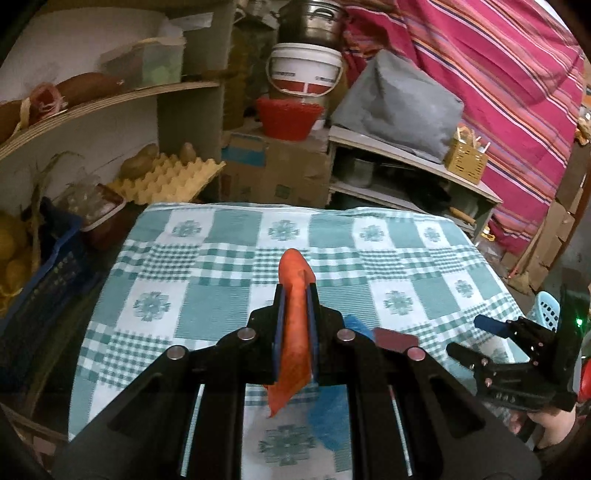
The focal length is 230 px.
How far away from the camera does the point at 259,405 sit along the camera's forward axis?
164mm

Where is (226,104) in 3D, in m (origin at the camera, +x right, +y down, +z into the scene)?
(-0.229, -0.438, 0.650)

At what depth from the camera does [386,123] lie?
749 millimetres

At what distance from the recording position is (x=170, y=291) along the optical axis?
0.799 feet

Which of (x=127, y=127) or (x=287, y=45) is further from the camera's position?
(x=287, y=45)

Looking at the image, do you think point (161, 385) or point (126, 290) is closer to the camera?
point (161, 385)

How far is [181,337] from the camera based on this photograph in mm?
202

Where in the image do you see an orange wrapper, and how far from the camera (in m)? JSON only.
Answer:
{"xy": [294, 325], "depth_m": 0.095}

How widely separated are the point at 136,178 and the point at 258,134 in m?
0.41

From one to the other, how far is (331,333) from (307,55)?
0.91 m

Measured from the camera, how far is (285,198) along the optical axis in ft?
2.39

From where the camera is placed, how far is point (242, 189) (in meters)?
0.74

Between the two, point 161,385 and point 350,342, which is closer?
point 161,385

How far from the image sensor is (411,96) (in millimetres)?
631

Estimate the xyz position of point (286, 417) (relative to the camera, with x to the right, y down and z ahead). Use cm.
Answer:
(-0.8, 16.4, 15.8)

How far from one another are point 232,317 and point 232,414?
209mm

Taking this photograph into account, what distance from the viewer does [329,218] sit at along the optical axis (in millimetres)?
398

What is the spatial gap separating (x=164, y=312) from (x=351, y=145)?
693 millimetres
